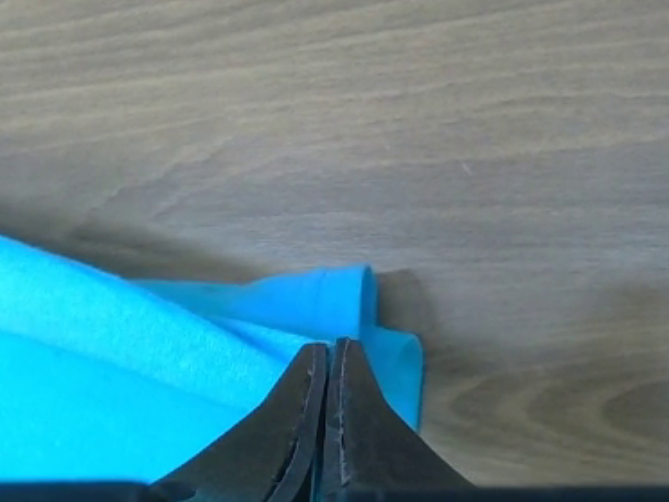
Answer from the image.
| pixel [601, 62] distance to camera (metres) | 0.217 |
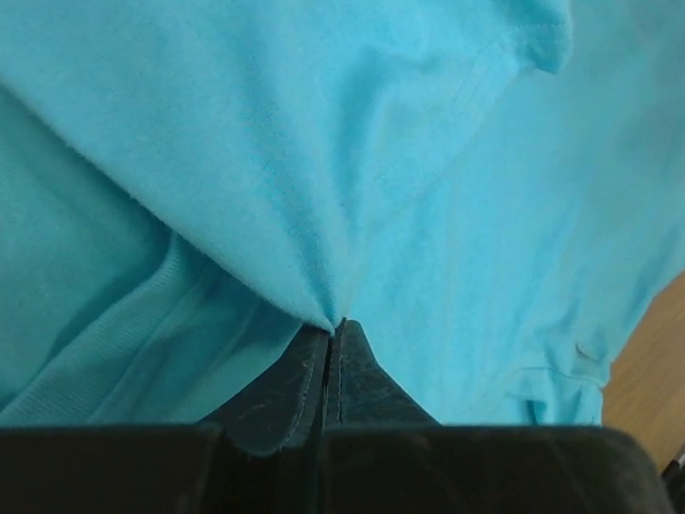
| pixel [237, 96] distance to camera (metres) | 0.130 |
